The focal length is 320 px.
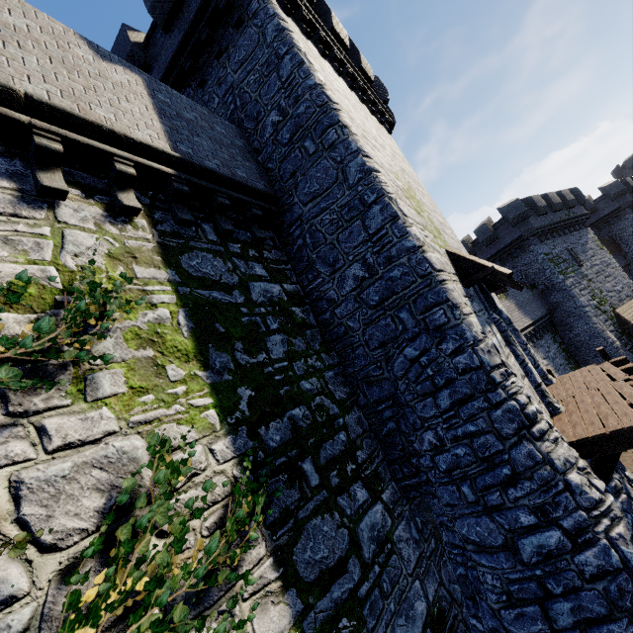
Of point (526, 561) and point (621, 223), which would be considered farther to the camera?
point (621, 223)

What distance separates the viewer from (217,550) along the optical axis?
11.4 ft

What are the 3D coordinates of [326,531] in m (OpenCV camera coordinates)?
(0.16, 3.37, 4.95)

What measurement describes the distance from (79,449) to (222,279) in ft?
11.7

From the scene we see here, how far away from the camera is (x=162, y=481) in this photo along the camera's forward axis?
3.31 meters

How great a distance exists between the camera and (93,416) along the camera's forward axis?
348 cm

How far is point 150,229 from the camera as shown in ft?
17.8

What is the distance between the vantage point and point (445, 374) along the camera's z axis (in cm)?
604

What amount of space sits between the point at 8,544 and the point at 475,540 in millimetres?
6342

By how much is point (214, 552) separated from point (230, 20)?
12621 mm

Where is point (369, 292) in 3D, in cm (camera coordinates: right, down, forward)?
(120, -55, 716)

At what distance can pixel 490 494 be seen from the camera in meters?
5.40

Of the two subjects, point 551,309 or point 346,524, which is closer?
point 346,524

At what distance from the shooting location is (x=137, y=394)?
3.93 metres

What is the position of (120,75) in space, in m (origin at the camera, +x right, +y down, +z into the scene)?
(-3.80, -4.66, 6.13)

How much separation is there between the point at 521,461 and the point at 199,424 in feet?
17.2

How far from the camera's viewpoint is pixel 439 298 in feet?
20.9

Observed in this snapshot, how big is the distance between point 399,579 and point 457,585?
2162 millimetres

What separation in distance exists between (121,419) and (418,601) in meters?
5.97

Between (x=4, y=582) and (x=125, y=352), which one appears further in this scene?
(x=125, y=352)

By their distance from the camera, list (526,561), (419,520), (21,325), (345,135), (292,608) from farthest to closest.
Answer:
(345,135) > (419,520) > (526,561) > (292,608) > (21,325)

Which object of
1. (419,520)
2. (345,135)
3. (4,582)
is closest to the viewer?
(4,582)

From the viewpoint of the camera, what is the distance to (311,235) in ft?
26.3
